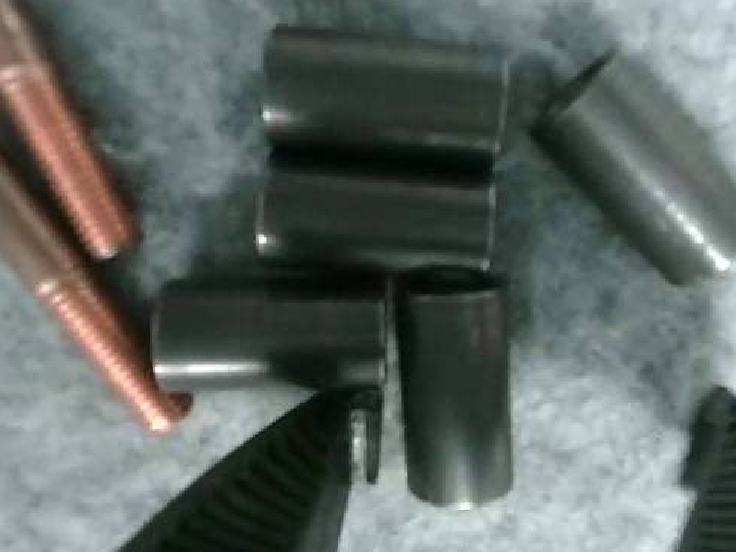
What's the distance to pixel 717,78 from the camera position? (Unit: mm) 105 millimeters
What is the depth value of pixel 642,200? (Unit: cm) 9.6 centimeters
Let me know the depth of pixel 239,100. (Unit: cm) 10.8 centimeters
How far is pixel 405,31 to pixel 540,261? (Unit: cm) 4.3 centimeters
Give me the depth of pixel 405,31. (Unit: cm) 10.5 centimeters
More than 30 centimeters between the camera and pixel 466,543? no
